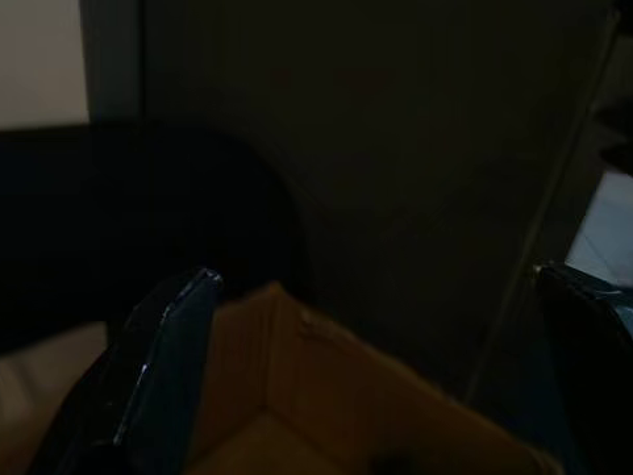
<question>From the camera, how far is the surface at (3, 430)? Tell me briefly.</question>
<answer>The z-distance from the camera to the surface at (3, 430) is 0.384 m.</answer>
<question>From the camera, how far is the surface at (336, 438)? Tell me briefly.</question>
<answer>The z-distance from the camera to the surface at (336, 438) is 0.568 m.</answer>
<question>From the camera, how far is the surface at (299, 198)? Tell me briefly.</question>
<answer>The z-distance from the camera to the surface at (299, 198) is 0.640 m.</answer>
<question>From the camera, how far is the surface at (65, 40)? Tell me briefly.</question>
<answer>The z-distance from the camera to the surface at (65, 40) is 0.456 m.</answer>
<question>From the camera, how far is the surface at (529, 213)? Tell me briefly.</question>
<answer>The z-distance from the camera to the surface at (529, 213) is 0.634 m.</answer>
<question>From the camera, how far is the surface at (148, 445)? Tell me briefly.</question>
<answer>The z-distance from the camera to the surface at (148, 445) is 0.073 m.</answer>
